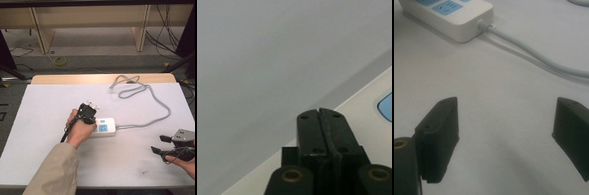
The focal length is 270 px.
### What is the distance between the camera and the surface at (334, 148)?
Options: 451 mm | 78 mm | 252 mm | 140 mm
78 mm

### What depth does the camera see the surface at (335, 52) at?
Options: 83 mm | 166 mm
166 mm

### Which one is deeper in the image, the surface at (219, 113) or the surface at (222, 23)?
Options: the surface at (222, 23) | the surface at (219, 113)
the surface at (222, 23)

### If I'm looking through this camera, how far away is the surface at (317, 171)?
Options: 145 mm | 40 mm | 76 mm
76 mm

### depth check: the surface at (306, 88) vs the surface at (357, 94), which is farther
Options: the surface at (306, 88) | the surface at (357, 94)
the surface at (306, 88)

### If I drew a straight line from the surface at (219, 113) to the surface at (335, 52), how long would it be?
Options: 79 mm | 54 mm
79 mm

